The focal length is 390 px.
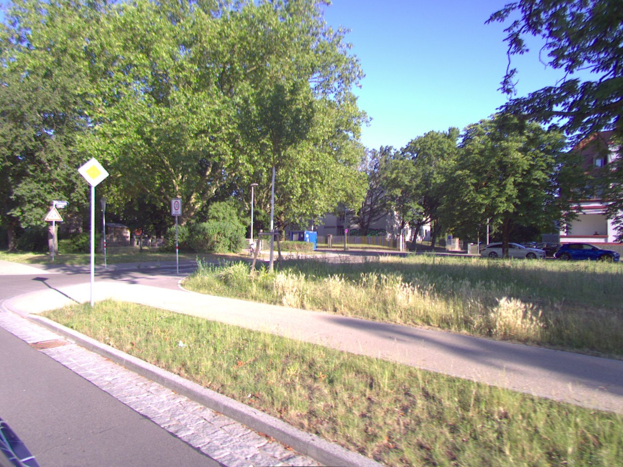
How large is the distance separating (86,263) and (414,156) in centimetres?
4863

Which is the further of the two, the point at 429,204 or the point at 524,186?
the point at 429,204

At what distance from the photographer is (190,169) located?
21.7 m

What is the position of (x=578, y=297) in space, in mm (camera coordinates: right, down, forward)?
(4589, 1064, 6784)

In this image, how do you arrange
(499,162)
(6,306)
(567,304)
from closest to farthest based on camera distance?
(567,304), (6,306), (499,162)

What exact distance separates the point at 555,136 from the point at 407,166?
25.3 meters

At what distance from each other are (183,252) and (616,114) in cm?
2487

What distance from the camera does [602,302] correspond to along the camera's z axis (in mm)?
6345

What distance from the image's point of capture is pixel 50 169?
21.5 meters

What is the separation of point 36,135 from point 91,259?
750 cm

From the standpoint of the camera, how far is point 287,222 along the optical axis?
68.4 m

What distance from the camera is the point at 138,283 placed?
10868 mm

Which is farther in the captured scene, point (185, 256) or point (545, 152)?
point (545, 152)

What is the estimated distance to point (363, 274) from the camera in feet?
30.1

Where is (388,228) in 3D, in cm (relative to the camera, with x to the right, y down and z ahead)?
(1367, -82, 6963)

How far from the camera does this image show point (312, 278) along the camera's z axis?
9638 mm

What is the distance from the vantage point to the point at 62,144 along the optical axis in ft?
67.5

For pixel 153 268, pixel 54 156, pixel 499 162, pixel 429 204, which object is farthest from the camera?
pixel 429 204

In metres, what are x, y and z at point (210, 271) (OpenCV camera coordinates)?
(-2.99, 1.11, 11.45)

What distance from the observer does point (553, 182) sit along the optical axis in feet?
94.8

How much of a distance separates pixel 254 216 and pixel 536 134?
34618 mm

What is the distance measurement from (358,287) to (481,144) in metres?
25.0

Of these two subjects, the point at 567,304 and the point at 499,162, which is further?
the point at 499,162
